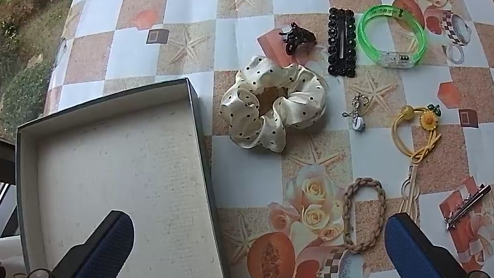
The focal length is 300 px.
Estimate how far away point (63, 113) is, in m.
0.261
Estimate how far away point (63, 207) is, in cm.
26.2
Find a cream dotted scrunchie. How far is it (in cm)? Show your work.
Position in the image: (301, 107)
Edge pixels: (242, 69), (290, 126)
Size in pixels = √((290 - 242)² + (126 - 69)²) = 75 px
Physical size ≈ 6.4 cm
Depth = focal length × physical size / size in pixels = 300 × 6.4 / 75 = 25.6 cm
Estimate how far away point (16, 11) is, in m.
1.421
